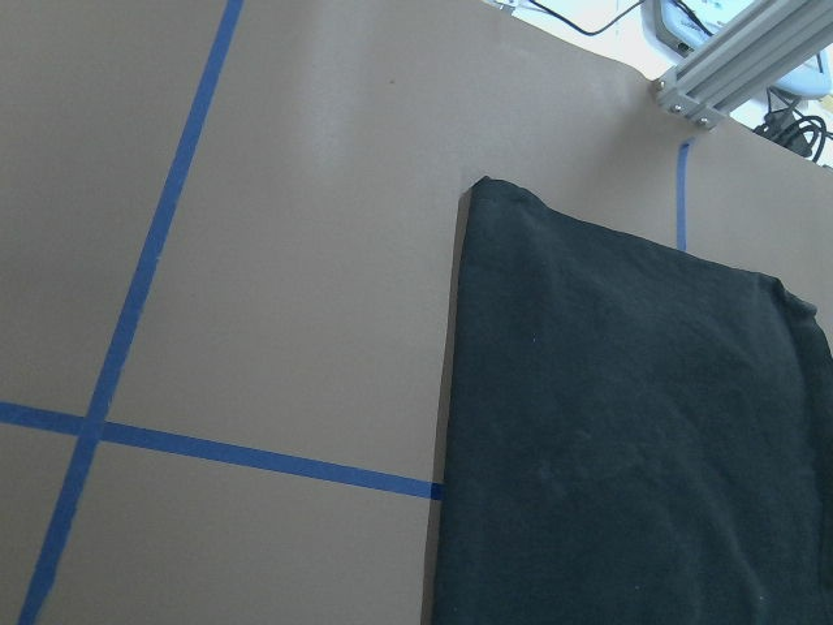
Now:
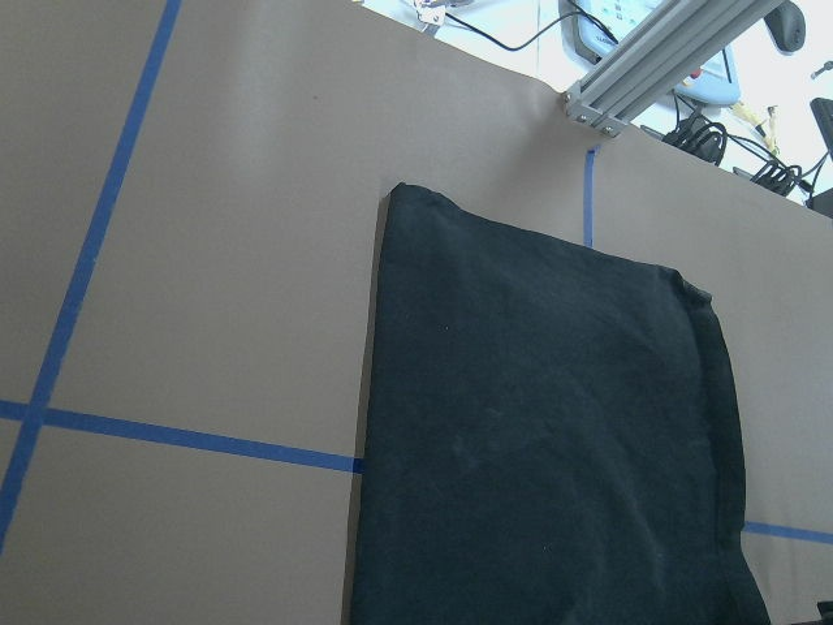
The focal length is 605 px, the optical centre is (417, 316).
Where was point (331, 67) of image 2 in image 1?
[409, 48]
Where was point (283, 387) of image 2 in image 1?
[356, 402]
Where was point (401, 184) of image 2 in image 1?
[485, 178]
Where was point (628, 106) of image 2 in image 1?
[728, 96]
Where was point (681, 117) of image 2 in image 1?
[771, 109]
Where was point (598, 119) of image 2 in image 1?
[693, 109]
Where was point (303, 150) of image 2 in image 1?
[379, 139]
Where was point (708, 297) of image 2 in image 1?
[812, 309]
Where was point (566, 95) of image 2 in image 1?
[659, 83]
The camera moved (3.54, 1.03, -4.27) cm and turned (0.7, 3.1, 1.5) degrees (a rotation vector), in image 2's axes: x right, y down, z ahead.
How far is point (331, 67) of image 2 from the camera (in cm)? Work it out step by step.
Match in image 1: (409, 48)
Lens distortion: small
Without the rotation = (409, 48) rotated by (-0.7, -3.1, -1.5) degrees = (369, 57)
Parallax in x = 369 - 331 = 38 px
Pixels from centre = 369 - 417 = -48 px
Depth = (focal length · move right - pixels from centre · move ahead) / parallax = (605 · 3.54 - (-48) · (-4.27)) / 38 = (2141.7 - 204.96) / 38 = 1936.74 / 38 = 51.0 cm
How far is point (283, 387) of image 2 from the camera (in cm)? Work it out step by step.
Match in image 1: (356, 402)
Lens distortion: small
Without the rotation = (356, 402) rotated by (-0.7, -3.1, -1.5) degrees = (325, 412)
Parallax in x = 325 - 283 = 42 px
Pixels from centre = 325 - 417 = -92 px
Depth = (focal length · move right - pixels from centre · move ahead) / parallax = (605 · 3.54 - (-92) · (-4.27)) / 42 = (2141.7 - 392.84) / 42 = 1748.86 / 42 = 41.6 cm
